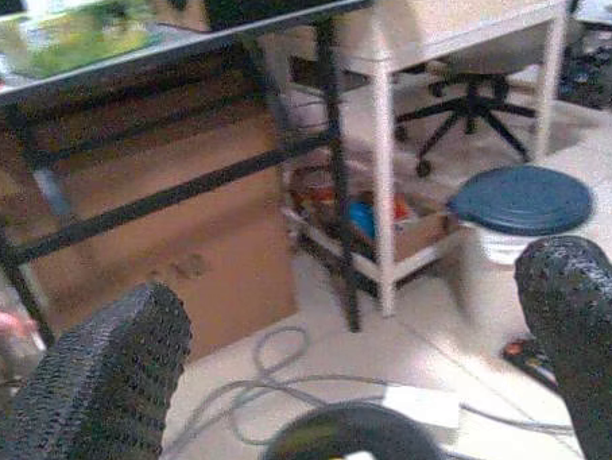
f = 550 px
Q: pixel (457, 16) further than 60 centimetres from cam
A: Yes
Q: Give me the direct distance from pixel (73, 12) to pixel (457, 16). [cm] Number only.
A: 68.5
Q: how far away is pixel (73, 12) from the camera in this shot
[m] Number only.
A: 0.698
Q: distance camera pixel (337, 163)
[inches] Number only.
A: 41.4
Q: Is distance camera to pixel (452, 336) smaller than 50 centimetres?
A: No
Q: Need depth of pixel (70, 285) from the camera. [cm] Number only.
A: 98.6
